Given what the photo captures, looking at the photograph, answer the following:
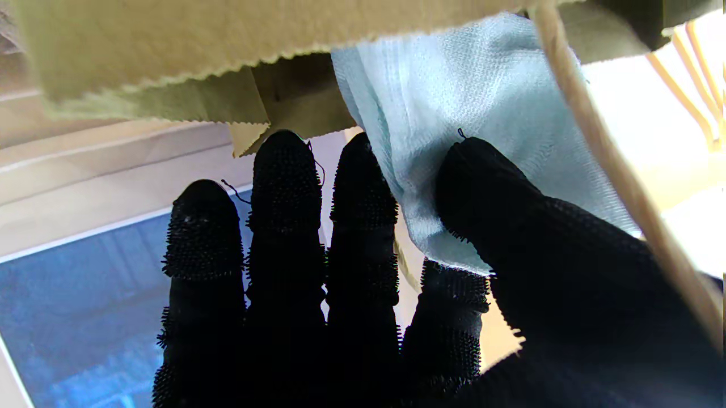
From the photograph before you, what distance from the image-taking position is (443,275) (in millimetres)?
104

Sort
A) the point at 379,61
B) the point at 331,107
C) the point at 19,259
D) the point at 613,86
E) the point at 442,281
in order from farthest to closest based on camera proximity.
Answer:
the point at 613,86 → the point at 19,259 → the point at 331,107 → the point at 442,281 → the point at 379,61

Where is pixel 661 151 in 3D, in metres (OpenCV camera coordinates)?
(0.303, -0.056, 0.305)

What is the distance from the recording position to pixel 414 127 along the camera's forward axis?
88 mm

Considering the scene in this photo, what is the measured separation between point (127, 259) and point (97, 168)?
0.071 metres

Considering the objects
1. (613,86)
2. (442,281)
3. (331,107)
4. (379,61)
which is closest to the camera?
(379,61)

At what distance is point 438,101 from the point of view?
91 millimetres

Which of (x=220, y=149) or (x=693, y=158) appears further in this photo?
(x=693, y=158)

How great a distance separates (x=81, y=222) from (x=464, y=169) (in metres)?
0.273

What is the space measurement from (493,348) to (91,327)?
335mm

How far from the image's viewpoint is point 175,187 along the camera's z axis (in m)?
0.234

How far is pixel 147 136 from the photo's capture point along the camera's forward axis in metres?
0.235

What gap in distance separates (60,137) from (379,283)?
272mm

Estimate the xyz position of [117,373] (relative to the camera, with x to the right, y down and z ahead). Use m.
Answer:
(-0.187, 0.129, 0.238)

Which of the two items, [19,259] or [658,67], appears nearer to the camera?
[19,259]

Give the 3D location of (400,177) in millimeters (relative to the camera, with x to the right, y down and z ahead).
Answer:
(12, -9, 89)

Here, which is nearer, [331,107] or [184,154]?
[331,107]

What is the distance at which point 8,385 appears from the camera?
0.218 metres

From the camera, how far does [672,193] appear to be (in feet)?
1.006

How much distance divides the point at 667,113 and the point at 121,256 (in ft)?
1.689

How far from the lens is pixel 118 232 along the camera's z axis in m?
0.229

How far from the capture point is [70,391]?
0.752 feet

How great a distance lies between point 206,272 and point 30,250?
0.237m
